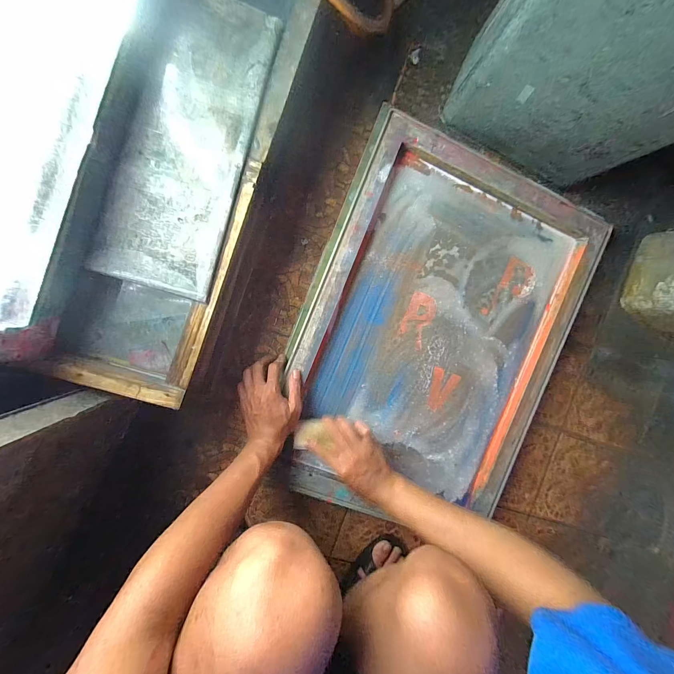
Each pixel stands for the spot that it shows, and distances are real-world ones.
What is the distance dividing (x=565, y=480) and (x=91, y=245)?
0.948 metres

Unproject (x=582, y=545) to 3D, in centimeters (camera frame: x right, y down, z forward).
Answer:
(52.9, 44.8, 64.5)

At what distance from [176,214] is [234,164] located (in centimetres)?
10.0

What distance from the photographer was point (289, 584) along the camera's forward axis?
242 mm

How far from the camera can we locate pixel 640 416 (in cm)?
67.2

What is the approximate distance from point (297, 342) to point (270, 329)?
72mm

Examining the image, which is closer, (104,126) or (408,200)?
(104,126)

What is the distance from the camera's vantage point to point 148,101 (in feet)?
1.229

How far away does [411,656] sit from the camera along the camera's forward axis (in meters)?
0.268

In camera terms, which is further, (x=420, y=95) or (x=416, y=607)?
(x=420, y=95)

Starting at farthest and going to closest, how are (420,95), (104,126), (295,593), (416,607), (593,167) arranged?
(420,95), (593,167), (104,126), (416,607), (295,593)

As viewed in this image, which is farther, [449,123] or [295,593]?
[449,123]

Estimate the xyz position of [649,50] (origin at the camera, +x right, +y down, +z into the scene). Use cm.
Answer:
(33.0, -30.3, 31.7)

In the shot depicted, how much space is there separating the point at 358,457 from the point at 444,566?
197 millimetres

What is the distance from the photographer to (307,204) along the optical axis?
21.65 inches

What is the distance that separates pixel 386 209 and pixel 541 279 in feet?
1.110

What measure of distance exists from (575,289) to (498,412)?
0.280 m

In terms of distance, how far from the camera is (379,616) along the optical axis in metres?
0.311

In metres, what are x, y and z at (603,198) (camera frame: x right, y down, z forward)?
(0.596, -0.310, 0.671)

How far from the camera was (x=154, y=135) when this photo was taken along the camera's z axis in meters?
0.382

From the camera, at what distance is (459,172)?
53.0 centimetres

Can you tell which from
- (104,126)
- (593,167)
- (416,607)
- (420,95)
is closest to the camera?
(416,607)

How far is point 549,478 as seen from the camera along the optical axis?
2.139 feet
